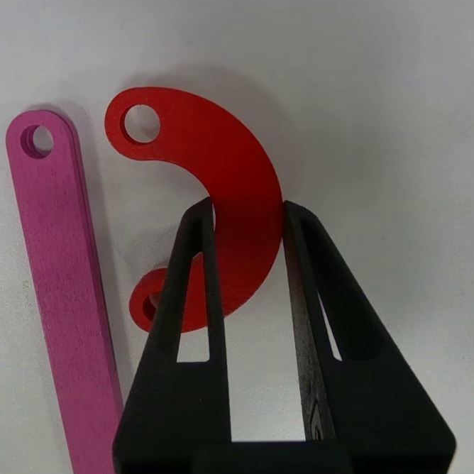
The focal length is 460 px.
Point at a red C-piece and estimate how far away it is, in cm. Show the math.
Pixel: (204, 142)
Edges: (148, 87), (269, 270)
Size in the image = sqrt((269 - 148)^2 + (270 - 87)^2) = 219 px
True size ≈ 5.9 cm
Depth = focal length * true size / size in the image = 460 * 5.9 / 219 = 12.4 cm
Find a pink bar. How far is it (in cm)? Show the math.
Pixel: (49, 180)
Edges: (38, 303), (102, 290)
Size in the image = sqrt((102 - 38)^2 + (303 - 290)^2) = 65 px
True size ≈ 1.9 cm
Depth = focal length * true size / size in the image = 460 * 1.9 / 65 = 13.4 cm
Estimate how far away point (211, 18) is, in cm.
12.3
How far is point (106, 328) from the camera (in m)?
0.14
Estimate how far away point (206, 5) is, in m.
0.12
